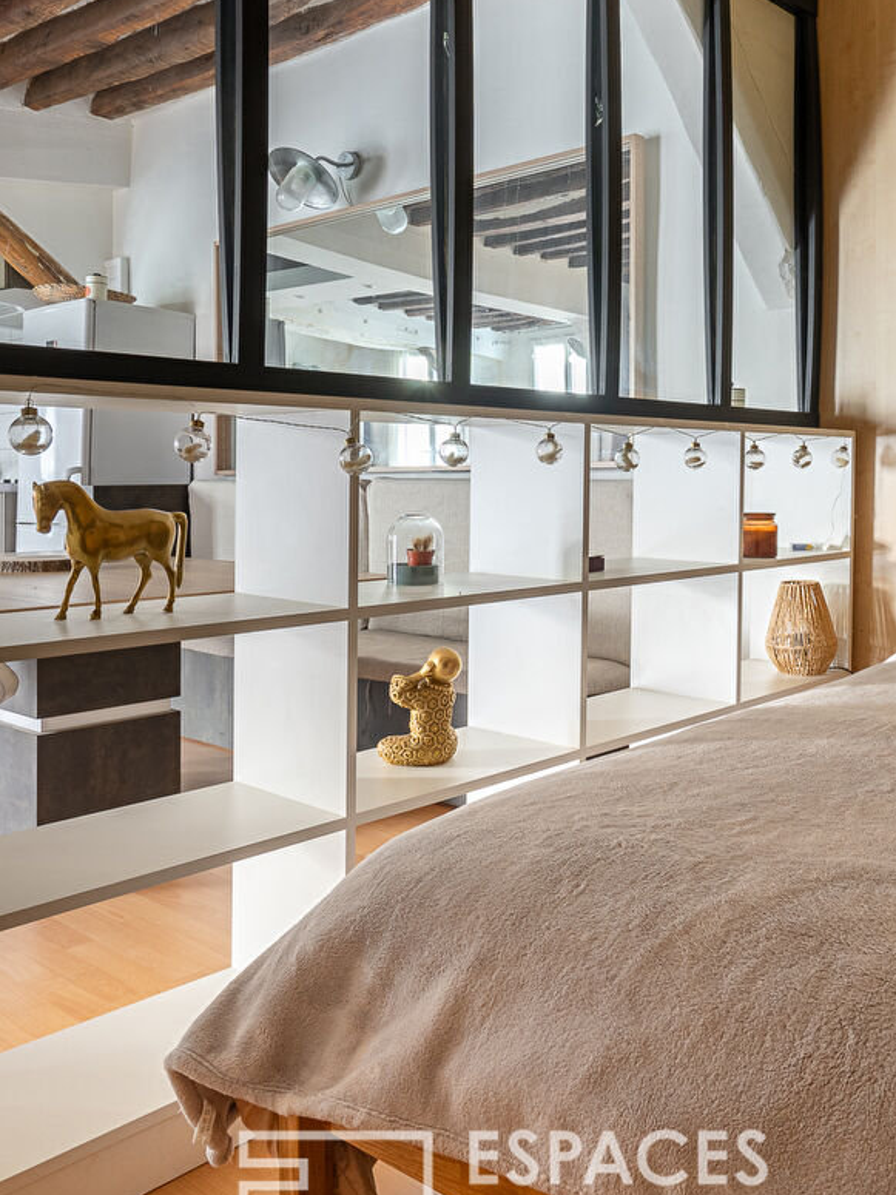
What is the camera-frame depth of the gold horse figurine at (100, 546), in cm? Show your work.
Opposite edges: (37, 526), (179, 526)
Real size parallel to the image plane ~ 22.4 cm
Apparent size = 179 - 37 = 142 px
Focal length ~ 1180 px
Depth = focal length * real size / apparent size = 1180 * 22.4 / 142 = 186.1 cm
